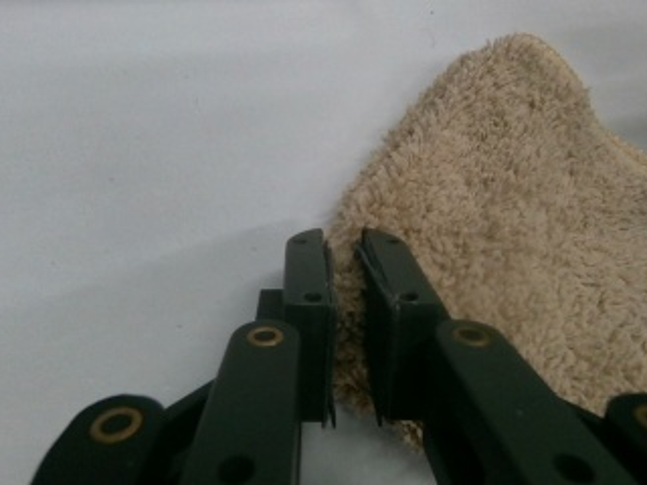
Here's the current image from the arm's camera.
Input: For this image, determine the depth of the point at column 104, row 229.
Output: The point at column 104, row 229 sits about 10.4 centimeters away.
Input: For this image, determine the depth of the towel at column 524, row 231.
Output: The towel at column 524, row 231 sits about 12.2 centimeters away.
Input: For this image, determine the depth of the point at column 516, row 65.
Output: The point at column 516, row 65 sits about 14.4 centimeters away.
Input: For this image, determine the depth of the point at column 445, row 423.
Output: The point at column 445, row 423 sits about 6.6 centimeters away.
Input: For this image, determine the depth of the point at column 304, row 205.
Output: The point at column 304, row 205 sits about 12.5 centimeters away.
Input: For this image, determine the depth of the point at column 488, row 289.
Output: The point at column 488, row 289 sits about 10.7 centimeters away.
